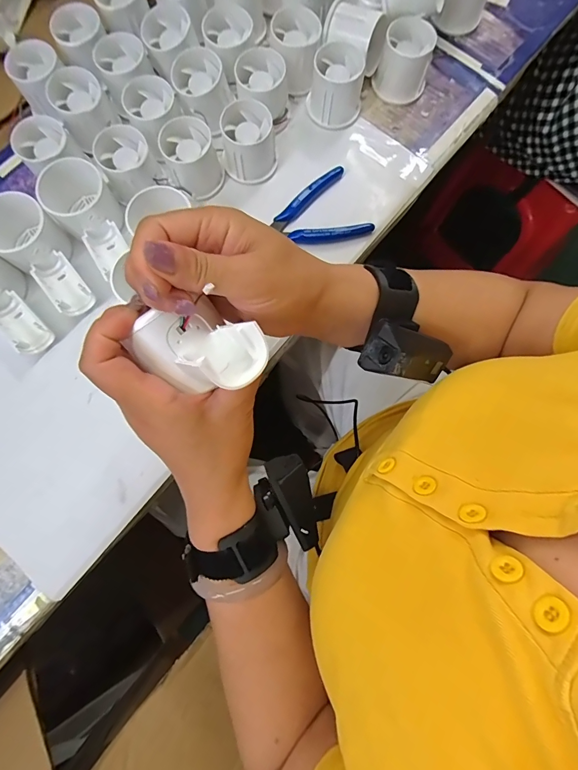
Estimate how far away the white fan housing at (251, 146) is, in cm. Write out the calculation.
Opposite edges: (243, 99), (253, 184)
Real size ≈ 8.7 cm
Size in pixels = √((253 − 243)² + (184 − 99)²) = 86 px
Focal length ≈ 380 px
Distance from the camera = focal length × real size / size in pixels = 380 × 8.7 / 86 = 38.4 cm
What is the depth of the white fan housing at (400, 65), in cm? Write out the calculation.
Opposite edges: (418, 16), (391, 103)
Real size ≈ 9.8 cm
Size in pixels = √((418 − 391)² + (103 − 16)²) = 91 px
Distance from the camera = focal length × real size / size in pixels = 380 × 9.8 / 91 = 40.9 cm
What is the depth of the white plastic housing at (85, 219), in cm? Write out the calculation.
Opposite edges: (49, 164), (126, 251)
Real size ≈ 11.4 cm
Size in pixels = √((126 − 49)² + (251 − 164)²) = 116 px
Distance from the camera = focal length × real size / size in pixels = 380 × 11.4 / 116 = 37.3 cm
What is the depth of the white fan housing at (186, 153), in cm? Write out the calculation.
Opposite edges: (176, 117), (204, 200)
Real size ≈ 8.9 cm
Size in pixels = √((204 − 176)² + (200 − 117)²) = 88 px
Distance from the camera = focal length × real size / size in pixels = 380 × 8.9 / 88 = 38.4 cm
